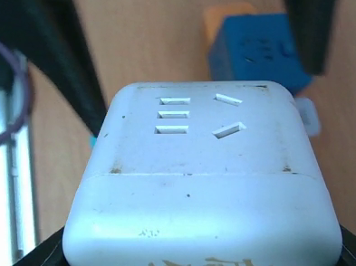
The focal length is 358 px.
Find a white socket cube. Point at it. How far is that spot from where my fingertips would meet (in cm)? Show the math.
Where the fingertips would meet: pixel (201, 239), depth ≈ 9.5 cm
White socket cube: pixel (200, 170), depth ≈ 7.8 cm
Ahead = object depth − fingertip depth = 7.8 − 9.5 = -1.7 cm
Right of the fingertips ≈ 0.0 cm
Down from the fingertips ≈ -2.1 cm
Total distance = √(ahead² + right² + down²) = √((-1.7)² + 0.0² + (-2.1)²) = 2.7 cm
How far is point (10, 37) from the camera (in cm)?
12.1
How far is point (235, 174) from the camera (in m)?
0.08
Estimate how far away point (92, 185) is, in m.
0.08
